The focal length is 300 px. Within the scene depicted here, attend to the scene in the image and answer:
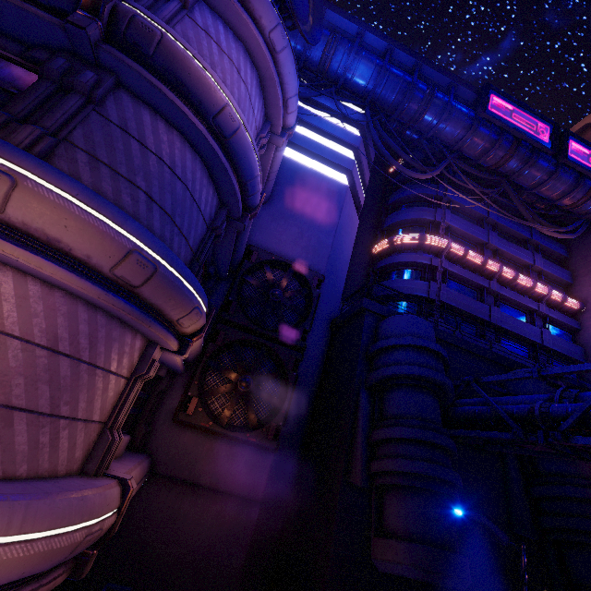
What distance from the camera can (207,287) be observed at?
13.5 meters

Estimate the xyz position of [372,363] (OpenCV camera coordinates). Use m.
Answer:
(3.27, 2.88, 12.53)

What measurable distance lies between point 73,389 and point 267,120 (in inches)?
428

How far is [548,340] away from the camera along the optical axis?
76.5ft

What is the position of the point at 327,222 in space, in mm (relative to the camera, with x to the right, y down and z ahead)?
(1909, -4398, 17703)

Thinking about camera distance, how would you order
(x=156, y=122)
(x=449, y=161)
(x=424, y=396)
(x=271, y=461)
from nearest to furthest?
(x=156, y=122) → (x=424, y=396) → (x=271, y=461) → (x=449, y=161)

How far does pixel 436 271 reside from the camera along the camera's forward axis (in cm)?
2300

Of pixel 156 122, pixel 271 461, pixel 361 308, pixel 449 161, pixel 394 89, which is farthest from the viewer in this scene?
pixel 449 161

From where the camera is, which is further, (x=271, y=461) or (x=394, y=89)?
(x=394, y=89)

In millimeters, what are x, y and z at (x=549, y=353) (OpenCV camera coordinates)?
(20434, 4636, 23734)

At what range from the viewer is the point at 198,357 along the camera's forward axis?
41.0ft

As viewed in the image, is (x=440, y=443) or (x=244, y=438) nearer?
(x=440, y=443)

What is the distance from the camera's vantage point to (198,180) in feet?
26.4

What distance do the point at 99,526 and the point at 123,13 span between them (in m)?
10.4

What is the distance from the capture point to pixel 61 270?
4918 millimetres

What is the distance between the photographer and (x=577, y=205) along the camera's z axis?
83.2ft

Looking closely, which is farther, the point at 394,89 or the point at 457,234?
the point at 457,234

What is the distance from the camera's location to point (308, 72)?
22.5 m

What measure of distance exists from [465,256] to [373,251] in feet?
23.8

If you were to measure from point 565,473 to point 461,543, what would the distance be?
495 centimetres

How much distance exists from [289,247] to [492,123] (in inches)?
794

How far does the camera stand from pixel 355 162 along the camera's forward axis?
2055 centimetres

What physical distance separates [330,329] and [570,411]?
36.0ft
